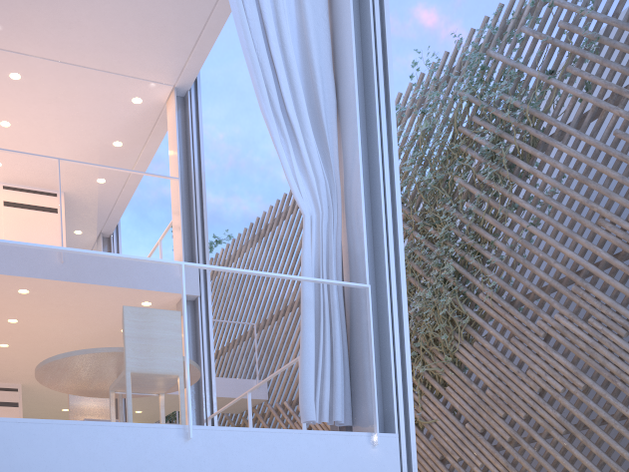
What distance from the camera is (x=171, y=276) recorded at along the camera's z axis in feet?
15.4

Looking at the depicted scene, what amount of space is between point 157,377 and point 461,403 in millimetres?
2749

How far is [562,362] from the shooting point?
443 centimetres

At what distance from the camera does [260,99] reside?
3.16 metres

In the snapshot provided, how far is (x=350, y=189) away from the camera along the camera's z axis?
3.15 meters

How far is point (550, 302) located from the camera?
15.1ft

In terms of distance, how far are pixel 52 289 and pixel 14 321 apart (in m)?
0.54

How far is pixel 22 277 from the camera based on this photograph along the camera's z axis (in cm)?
432

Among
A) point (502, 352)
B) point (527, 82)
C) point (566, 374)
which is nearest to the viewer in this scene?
point (566, 374)

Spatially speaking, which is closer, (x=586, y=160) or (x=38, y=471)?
(x=38, y=471)

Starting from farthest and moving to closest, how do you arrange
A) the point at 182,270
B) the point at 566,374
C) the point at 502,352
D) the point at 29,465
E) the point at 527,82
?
the point at 527,82 → the point at 502,352 → the point at 566,374 → the point at 182,270 → the point at 29,465

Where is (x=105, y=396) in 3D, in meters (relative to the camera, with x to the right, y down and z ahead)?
(-0.84, 0.60, 3.30)

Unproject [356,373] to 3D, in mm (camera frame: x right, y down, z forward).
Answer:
(151, 450, 2908)

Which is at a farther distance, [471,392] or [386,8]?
[471,392]

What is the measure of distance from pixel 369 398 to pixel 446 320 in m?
2.47

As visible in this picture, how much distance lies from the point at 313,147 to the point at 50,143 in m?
2.88

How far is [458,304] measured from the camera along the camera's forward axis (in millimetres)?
5195

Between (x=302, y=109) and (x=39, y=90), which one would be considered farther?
(x=39, y=90)

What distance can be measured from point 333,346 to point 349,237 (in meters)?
0.40

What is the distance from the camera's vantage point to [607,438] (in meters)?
4.07

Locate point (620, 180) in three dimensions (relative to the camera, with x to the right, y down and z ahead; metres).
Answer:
(1.46, -0.22, 4.45)

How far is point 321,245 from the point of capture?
10.0 ft

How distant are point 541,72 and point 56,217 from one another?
3144mm
